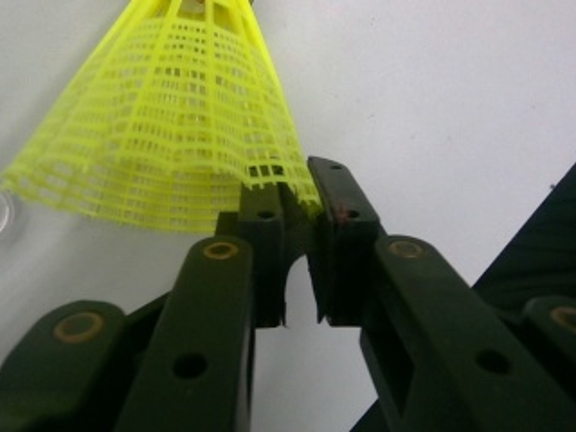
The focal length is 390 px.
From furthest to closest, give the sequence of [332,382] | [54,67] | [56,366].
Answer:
[332,382] > [54,67] > [56,366]

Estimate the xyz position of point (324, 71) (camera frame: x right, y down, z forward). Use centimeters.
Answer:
(1.1, -4.4, 12.0)

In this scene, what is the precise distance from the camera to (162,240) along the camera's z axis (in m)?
0.104

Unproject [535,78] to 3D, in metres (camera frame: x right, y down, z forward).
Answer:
(0.089, -0.050, 0.143)

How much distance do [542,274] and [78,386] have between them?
0.816ft

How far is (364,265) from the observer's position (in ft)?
0.277

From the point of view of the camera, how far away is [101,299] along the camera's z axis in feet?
0.349

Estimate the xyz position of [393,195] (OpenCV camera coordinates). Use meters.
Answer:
(0.035, -0.007, 0.131)

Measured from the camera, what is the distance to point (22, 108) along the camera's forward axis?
9.7cm

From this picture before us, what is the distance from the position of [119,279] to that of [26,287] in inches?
0.93

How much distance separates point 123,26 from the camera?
0.099 m

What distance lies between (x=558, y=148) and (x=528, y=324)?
0.114 metres

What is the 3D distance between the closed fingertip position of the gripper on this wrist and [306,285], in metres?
0.031

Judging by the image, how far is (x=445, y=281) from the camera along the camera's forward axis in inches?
2.81

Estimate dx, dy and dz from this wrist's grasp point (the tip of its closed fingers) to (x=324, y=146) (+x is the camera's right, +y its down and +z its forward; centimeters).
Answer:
(1.1, -1.7, 1.5)

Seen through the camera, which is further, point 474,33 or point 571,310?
point 474,33

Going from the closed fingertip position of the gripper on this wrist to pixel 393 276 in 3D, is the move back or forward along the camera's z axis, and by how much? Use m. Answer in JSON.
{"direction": "back", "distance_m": 0.036}

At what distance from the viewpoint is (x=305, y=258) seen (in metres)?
0.119

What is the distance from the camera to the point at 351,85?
0.123 m

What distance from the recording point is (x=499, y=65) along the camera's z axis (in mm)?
138

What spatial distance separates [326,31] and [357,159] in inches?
1.58

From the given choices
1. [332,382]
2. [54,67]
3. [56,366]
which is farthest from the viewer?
[332,382]

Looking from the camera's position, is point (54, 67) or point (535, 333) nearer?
point (535, 333)

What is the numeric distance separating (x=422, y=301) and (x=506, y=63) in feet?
0.373

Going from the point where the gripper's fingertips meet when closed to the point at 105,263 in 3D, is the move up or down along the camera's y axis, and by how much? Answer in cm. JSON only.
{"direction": "down", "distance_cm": 1.8}

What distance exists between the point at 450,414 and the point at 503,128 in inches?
4.70

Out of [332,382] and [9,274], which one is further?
[332,382]
